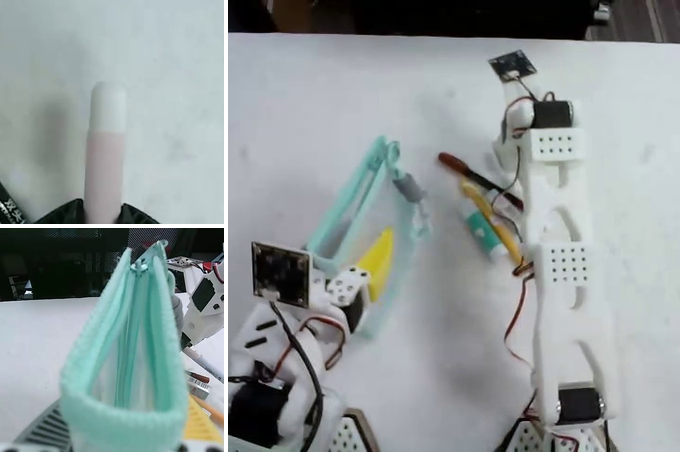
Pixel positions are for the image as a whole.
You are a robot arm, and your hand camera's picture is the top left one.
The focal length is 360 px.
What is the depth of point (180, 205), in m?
0.151
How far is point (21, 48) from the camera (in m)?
0.138
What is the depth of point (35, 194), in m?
0.148
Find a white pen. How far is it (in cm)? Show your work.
Pixel: (106, 145)
Opposite edges: (85, 213), (117, 215)
Apparent size = √((117 - 85)² + (215 - 213)²) = 32 px
Physical size ≈ 1.1 cm
Distance from the camera = focal length × physical size / apparent size = 360 × 1.1 / 32 = 12.4 cm
